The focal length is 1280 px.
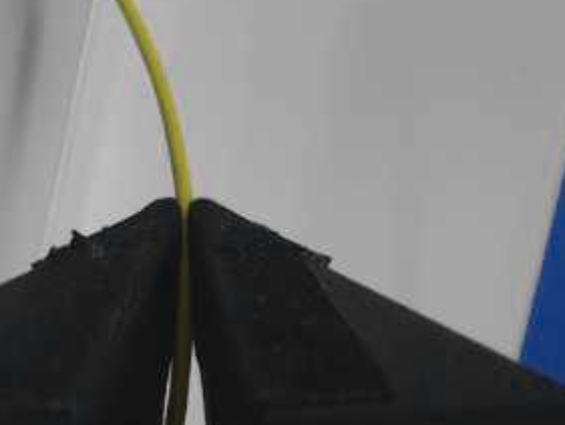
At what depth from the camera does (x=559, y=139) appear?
0.767 ft

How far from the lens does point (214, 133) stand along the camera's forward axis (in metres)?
0.222

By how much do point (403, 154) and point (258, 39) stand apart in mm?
33

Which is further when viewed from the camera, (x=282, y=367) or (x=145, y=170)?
(x=145, y=170)

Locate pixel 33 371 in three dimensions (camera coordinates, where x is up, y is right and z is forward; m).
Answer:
(-0.011, -0.017, 0.084)

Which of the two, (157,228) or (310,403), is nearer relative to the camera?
(310,403)

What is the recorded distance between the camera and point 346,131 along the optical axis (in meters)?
0.225

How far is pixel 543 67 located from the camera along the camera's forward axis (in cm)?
23.0

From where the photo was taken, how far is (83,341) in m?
0.094

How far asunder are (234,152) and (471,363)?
134 mm

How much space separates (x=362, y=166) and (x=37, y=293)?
0.124m

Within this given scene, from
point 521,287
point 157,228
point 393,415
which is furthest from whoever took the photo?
point 521,287

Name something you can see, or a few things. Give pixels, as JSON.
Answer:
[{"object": "solder", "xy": [131, 15]}]

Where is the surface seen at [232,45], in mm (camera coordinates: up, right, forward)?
(29, -9, 219)

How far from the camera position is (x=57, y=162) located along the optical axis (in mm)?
200

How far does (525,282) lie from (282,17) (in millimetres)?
66

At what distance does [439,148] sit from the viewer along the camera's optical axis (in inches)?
9.02

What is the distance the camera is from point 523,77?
0.753ft
